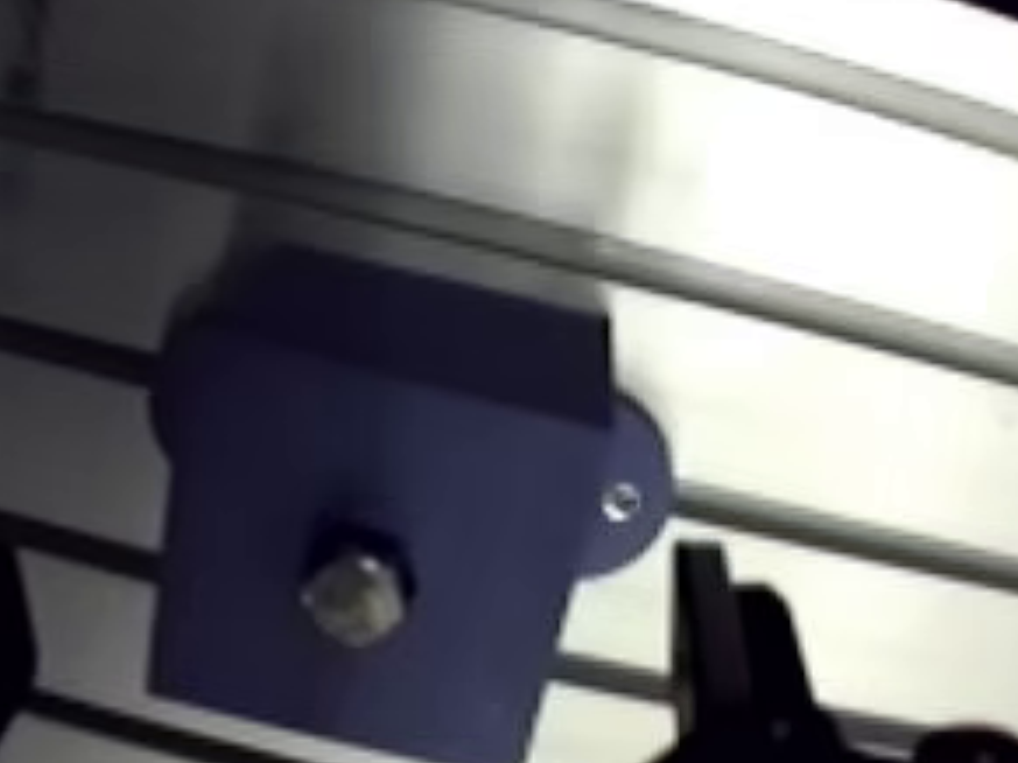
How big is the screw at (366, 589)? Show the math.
Physical size ≈ 1.7 cm
Opposite edges: (320, 628), (393, 568)
Apparent size = √((393 − 320)² + (628 − 568)²) = 94 px
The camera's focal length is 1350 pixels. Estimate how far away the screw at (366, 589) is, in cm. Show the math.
Depth = focal length × physical size ÷ apparent size = 1350 × 1.7 ÷ 94 = 24.4 cm
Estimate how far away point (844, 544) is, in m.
0.314
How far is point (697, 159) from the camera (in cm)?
27.9
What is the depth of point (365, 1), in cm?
26.8
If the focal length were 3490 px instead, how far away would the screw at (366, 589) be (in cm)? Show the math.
Depth = focal length × physical size ÷ apparent size = 3490 × 1.7 ÷ 94 = 63.1 cm
